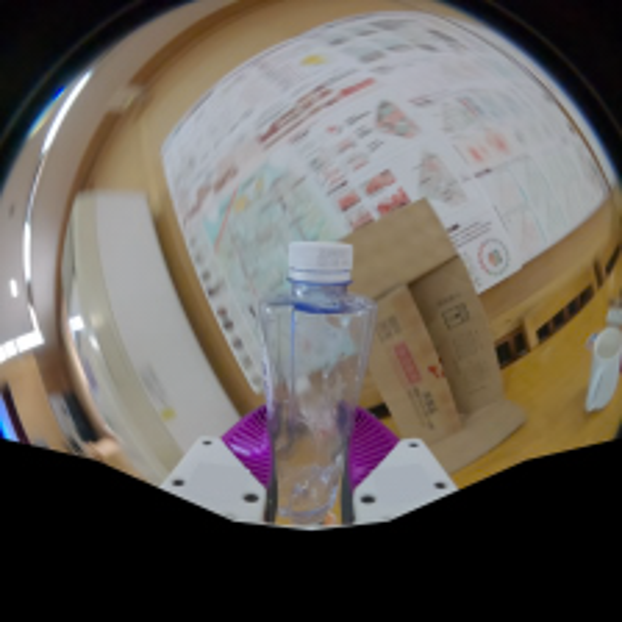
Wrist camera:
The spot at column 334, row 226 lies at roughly 57 cm from the camera.
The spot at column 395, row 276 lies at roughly 35 cm from the camera.
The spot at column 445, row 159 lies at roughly 42 cm from the camera.
